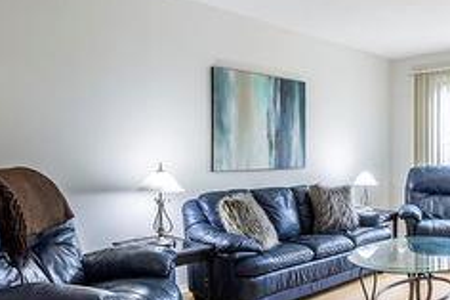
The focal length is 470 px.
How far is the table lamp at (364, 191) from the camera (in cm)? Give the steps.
Opposite edges: (370, 171), (359, 206)
True size ≈ 40.1 cm
Size in the image = √((370 - 359)² + (206 - 171)²) = 37 px
Depth = focal length × true size / size in the image = 470 × 40.1 / 37 = 509.4 cm
